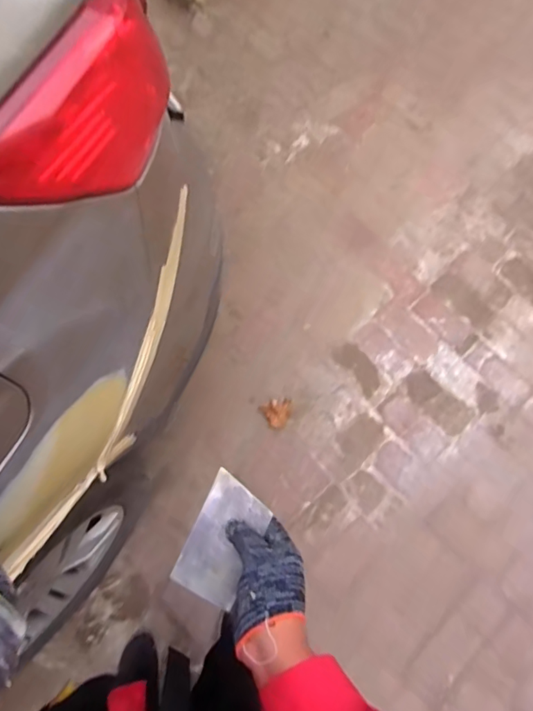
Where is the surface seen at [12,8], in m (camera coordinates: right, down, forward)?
(-0.230, -0.314, 0.456)

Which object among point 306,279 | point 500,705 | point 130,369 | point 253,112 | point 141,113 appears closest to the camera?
point 141,113

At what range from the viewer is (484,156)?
2014mm

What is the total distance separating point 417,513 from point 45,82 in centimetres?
142.9

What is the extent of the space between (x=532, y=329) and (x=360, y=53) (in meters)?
1.31

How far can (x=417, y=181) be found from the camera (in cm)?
186.6

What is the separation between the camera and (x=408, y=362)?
167.5cm

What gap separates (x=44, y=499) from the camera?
66.5cm

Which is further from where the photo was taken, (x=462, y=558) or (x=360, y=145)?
(x=360, y=145)

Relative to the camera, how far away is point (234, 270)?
5.898ft

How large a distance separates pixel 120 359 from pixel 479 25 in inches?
93.99

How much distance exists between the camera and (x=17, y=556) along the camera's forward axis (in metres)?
0.67

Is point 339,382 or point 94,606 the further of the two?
point 339,382

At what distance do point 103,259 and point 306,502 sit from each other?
1.10m

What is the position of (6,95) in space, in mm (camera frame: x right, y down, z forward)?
(-237, -237, 459)

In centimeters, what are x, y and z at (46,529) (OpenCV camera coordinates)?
(-30.6, 24.1, 69.9)

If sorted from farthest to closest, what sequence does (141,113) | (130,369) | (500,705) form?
(500,705), (130,369), (141,113)

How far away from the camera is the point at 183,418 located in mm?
1553

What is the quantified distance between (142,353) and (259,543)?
362 millimetres

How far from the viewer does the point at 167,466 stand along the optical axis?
1511mm

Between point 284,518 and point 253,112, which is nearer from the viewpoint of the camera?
point 284,518

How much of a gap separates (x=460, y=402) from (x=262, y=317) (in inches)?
27.72

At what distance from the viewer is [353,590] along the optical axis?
1.42m
